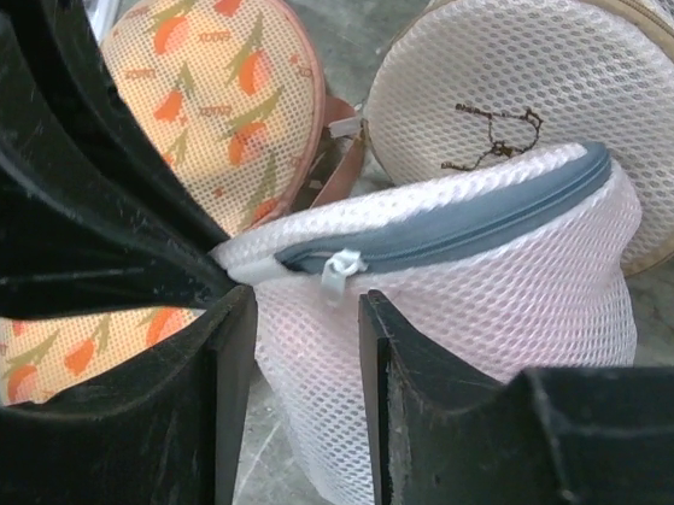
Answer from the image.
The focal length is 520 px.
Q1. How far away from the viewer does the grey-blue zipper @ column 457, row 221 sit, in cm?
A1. 14.1

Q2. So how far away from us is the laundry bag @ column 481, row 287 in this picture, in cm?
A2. 15.1

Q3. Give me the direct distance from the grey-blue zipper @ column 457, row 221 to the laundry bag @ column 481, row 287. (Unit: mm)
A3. 22

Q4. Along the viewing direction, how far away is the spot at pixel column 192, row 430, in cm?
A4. 8.4

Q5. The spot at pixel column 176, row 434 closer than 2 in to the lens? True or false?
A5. False.

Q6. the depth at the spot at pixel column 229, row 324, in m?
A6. 0.113

